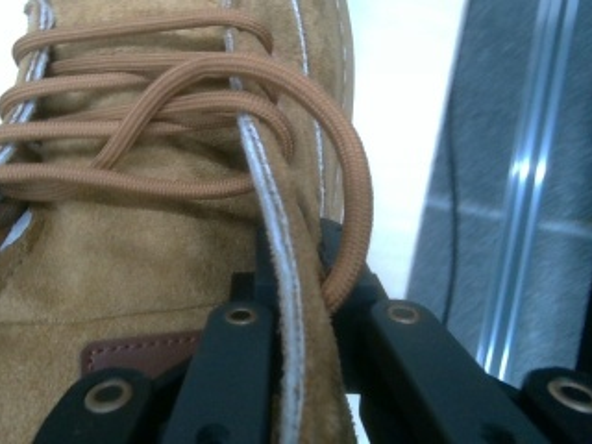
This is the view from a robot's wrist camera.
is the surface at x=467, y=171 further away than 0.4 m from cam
Yes
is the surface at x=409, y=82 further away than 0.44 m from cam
No
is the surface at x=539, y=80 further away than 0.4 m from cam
Yes
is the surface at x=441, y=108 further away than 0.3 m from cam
No
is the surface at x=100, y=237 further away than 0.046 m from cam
Yes
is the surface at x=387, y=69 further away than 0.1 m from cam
Yes
